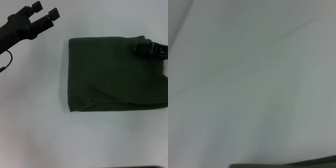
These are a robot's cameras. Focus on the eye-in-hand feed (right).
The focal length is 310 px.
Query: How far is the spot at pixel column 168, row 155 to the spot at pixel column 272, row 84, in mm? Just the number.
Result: 261
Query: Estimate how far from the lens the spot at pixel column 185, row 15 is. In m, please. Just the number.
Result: 1.084
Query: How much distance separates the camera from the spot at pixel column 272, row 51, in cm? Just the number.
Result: 48.4
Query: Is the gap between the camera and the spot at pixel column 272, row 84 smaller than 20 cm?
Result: No.
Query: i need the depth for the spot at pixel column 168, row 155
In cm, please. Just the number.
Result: 56.9
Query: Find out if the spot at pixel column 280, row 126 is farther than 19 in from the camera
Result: No.
